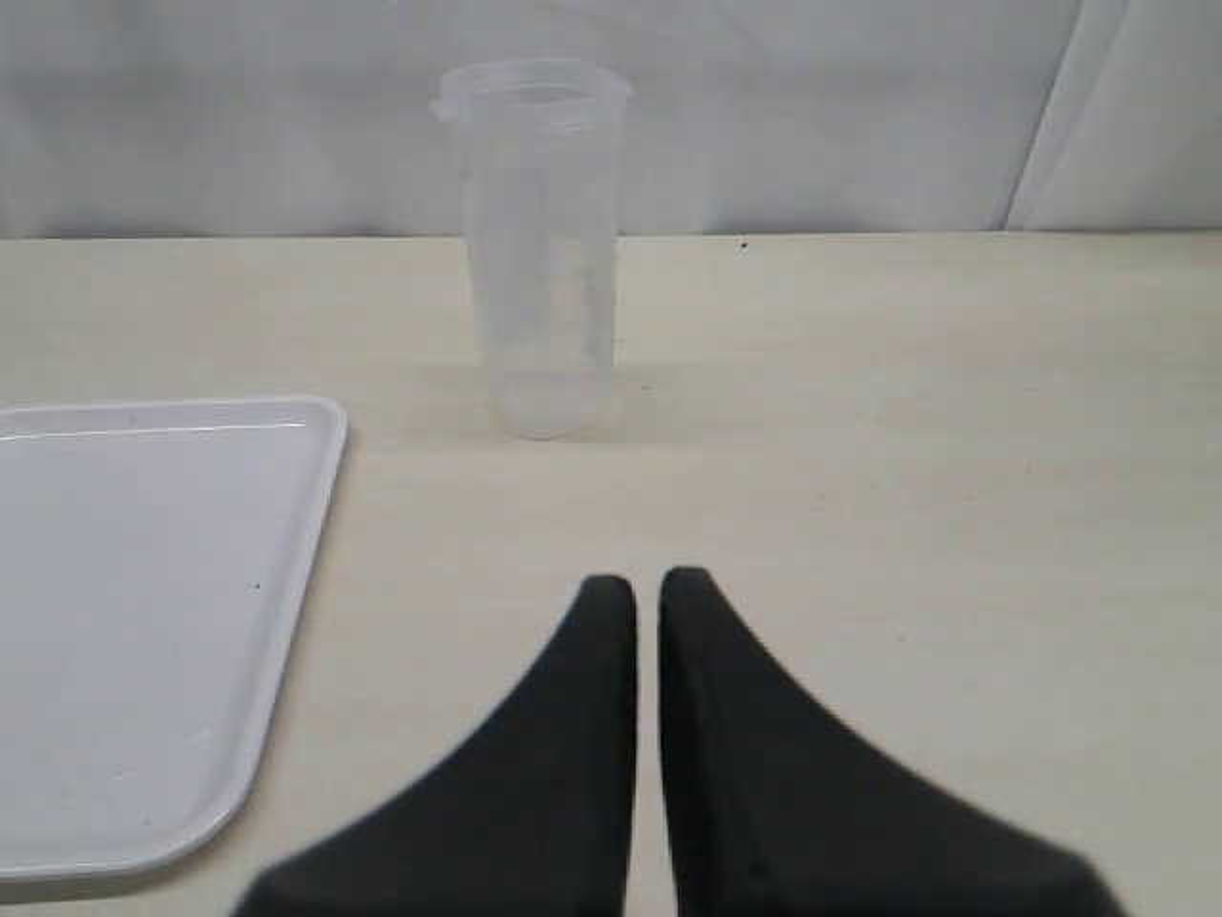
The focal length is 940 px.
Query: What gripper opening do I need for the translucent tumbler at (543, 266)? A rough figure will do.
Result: about 7 centimeters
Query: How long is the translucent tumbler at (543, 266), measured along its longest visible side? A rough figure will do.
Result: about 19 centimeters
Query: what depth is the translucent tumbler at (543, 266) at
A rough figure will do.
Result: about 44 centimeters
